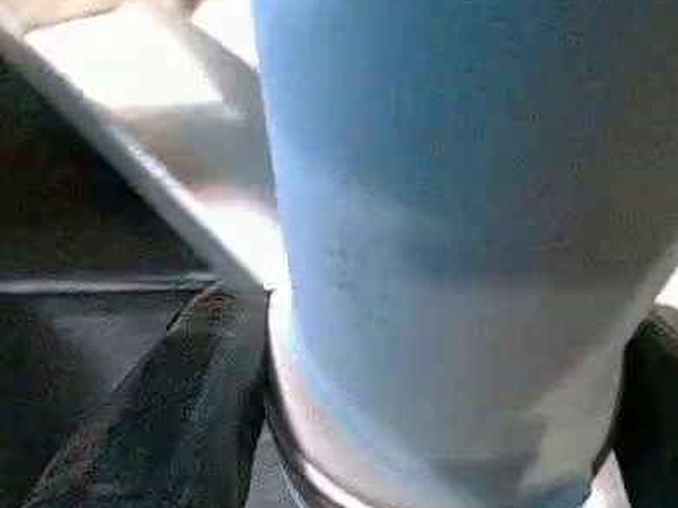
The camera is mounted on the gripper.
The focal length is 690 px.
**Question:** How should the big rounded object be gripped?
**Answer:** Gently, from both sides

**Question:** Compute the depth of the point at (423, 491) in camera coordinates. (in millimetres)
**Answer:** 86 mm.

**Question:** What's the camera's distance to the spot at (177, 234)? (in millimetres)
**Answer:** 259 mm.

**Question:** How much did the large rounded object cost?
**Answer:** The photo doesn't show its price, so I can't tell.

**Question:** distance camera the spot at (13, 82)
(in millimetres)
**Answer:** 318 mm.

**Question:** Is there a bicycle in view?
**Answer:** No, no bicycle

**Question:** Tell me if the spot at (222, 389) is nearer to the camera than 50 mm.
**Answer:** Nope.

